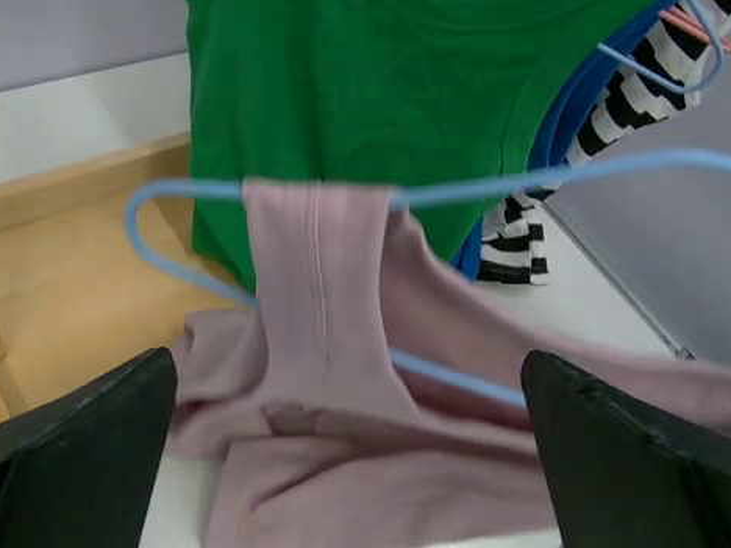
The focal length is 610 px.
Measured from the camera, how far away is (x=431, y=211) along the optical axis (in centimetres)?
49.5

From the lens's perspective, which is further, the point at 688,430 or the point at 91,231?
the point at 91,231

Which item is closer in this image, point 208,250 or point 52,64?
point 208,250

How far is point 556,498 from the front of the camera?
0.130m

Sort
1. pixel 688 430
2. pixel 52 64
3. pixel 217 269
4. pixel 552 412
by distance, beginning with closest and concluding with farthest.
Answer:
pixel 688 430
pixel 552 412
pixel 217 269
pixel 52 64

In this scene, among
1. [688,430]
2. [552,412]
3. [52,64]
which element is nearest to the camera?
[688,430]

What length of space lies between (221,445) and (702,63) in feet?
1.663

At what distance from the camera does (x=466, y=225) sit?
486mm

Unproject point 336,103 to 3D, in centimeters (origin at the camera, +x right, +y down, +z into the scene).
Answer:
(-2.3, -13.3, 48.0)

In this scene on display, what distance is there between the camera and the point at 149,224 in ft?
2.008

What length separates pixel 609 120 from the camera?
556 millimetres

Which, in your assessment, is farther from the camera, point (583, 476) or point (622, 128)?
point (622, 128)

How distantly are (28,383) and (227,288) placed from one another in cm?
18.3

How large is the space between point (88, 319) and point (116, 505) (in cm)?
47.2

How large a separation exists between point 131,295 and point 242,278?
10.4 cm

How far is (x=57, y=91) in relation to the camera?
67.6cm

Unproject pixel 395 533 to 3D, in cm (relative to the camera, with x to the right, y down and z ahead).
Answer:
(2.4, 20.5, 47.4)

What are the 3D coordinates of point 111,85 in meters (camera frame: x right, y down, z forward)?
(-0.293, -0.218, 0.703)

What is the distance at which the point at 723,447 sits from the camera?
9.0 centimetres

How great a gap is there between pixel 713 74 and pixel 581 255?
33.0 cm

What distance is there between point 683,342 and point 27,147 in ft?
2.657

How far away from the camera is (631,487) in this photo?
95mm

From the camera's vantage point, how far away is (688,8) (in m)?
0.472
